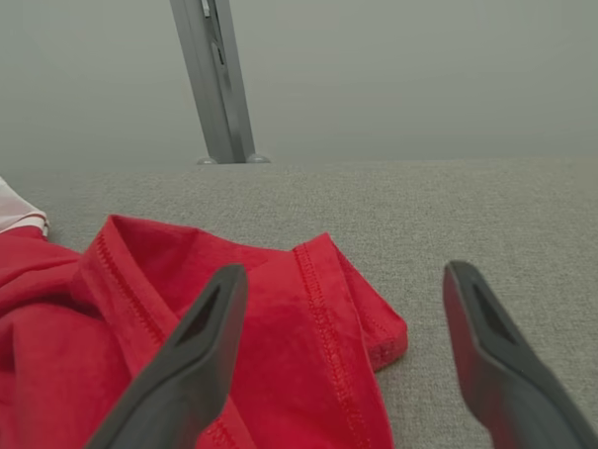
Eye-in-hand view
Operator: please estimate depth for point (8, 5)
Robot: around 66.5 centimetres
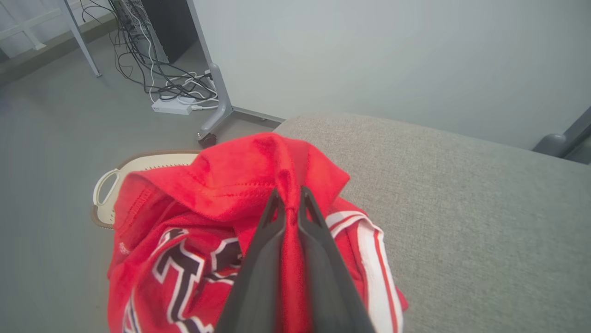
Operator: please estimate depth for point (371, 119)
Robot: around 35.4 centimetres
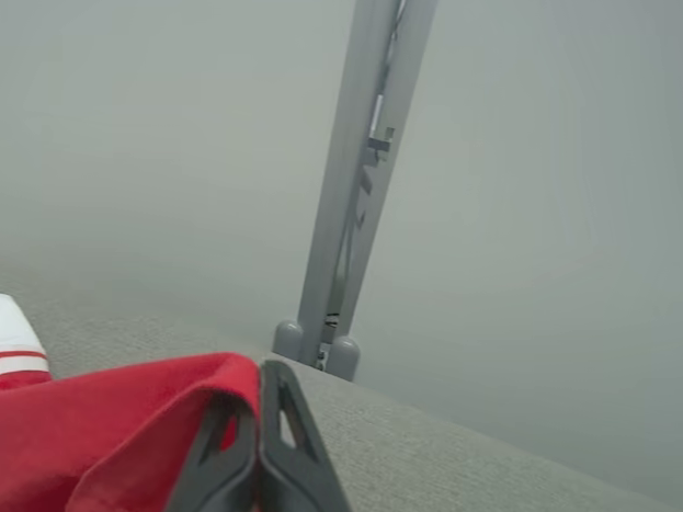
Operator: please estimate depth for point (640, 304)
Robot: around 57.0 centimetres
